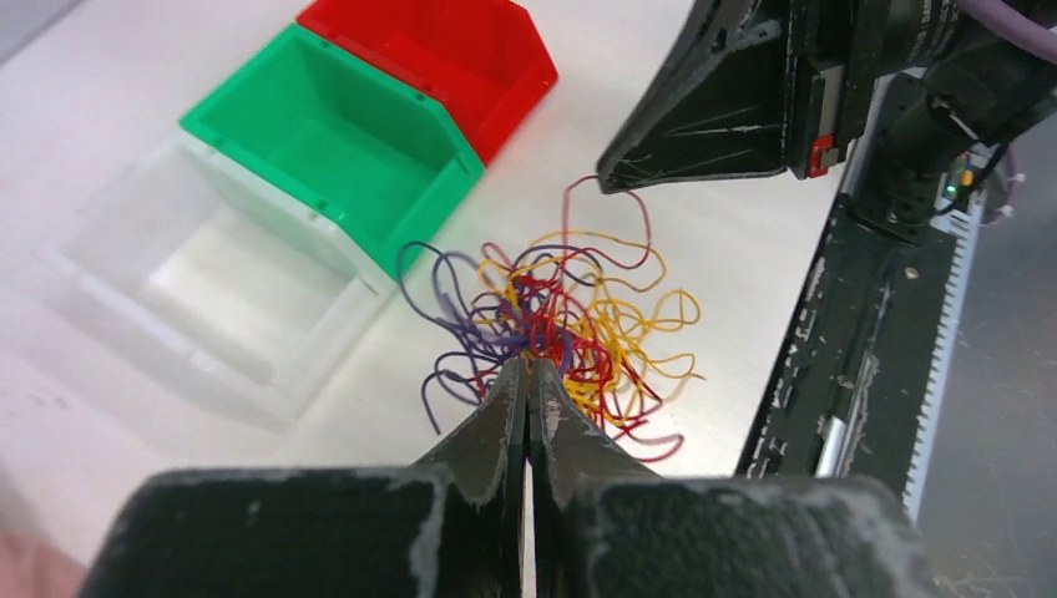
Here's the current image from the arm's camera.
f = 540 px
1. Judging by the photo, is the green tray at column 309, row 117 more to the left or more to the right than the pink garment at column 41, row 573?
Right.
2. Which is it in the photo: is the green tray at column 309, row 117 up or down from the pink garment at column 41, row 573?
Up.
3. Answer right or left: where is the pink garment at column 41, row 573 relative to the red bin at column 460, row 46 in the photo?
Left.
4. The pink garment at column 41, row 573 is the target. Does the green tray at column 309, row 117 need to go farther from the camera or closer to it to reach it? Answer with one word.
Closer.
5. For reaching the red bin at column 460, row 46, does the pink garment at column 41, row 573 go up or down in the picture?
Up.
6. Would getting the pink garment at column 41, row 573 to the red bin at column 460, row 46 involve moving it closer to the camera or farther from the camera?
Farther.
